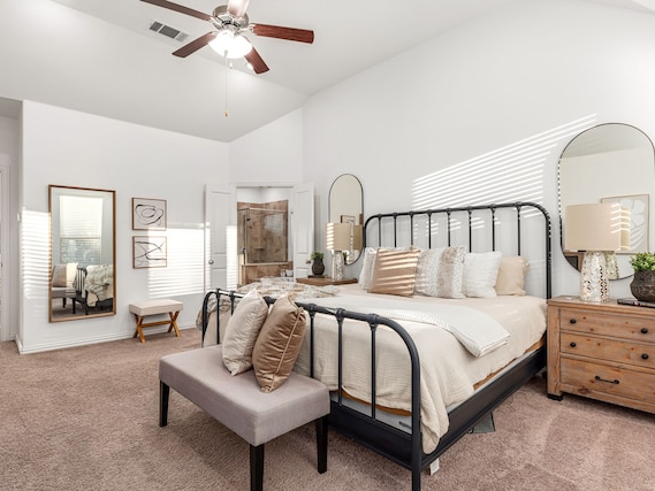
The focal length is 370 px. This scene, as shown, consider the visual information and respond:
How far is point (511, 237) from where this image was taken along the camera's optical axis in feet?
11.1

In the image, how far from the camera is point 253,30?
278cm

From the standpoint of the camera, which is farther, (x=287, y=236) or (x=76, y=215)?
(x=287, y=236)

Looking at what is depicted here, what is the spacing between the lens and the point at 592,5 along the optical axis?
294cm

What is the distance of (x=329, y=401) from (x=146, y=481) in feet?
3.17

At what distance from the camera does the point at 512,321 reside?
241 cm

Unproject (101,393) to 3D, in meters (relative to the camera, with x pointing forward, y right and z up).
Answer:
(2.89, -1.78, -1.17)

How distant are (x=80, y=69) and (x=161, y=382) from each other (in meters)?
3.49

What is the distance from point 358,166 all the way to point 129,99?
114 inches

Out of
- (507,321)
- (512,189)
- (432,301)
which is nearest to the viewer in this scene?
(507,321)

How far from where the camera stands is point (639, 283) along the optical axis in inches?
96.4

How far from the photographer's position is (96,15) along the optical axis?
337 cm

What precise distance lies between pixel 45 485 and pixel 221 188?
417 cm

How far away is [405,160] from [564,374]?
8.23 feet

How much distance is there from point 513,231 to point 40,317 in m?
5.04

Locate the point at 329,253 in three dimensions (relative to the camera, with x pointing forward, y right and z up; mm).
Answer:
(5021, 29, -109)

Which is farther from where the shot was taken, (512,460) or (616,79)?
(616,79)

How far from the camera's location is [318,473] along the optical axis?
1.85 meters

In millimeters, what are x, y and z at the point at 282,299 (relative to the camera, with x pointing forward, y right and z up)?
(1980, -241, -289)

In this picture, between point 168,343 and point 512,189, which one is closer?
point 512,189

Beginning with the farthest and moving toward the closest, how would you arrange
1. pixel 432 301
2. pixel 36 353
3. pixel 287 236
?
1. pixel 287 236
2. pixel 36 353
3. pixel 432 301

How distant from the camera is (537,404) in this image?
2.64 metres

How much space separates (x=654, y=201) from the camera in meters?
2.67
